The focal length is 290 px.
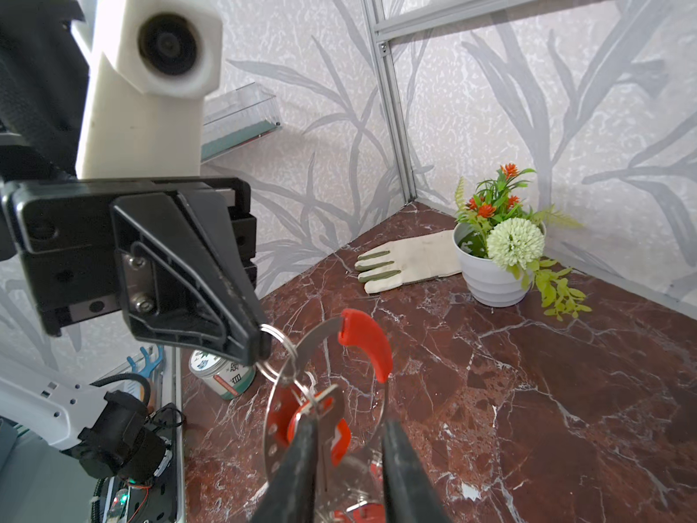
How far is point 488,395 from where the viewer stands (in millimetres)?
405

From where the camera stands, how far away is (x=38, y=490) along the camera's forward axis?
518 mm

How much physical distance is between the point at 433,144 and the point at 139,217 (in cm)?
72.7

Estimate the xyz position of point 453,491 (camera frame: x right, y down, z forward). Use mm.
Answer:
(122, 249, 340)

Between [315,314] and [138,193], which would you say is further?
[315,314]

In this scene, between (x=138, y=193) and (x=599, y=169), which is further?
(x=599, y=169)

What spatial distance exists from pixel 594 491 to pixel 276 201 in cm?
71.6

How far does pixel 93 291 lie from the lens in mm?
135

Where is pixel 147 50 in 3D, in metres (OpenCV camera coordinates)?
(-0.070, -0.069, 0.102)

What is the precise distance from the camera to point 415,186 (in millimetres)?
882

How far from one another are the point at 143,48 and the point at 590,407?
50.5 centimetres

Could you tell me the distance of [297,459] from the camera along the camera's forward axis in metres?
0.073

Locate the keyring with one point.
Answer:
(363, 340)

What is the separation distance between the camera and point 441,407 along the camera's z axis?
16.22 inches

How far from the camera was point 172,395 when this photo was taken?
23.28 inches

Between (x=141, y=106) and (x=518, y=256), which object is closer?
(x=141, y=106)

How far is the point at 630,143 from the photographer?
40.5cm

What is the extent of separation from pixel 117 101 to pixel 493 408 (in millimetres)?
463
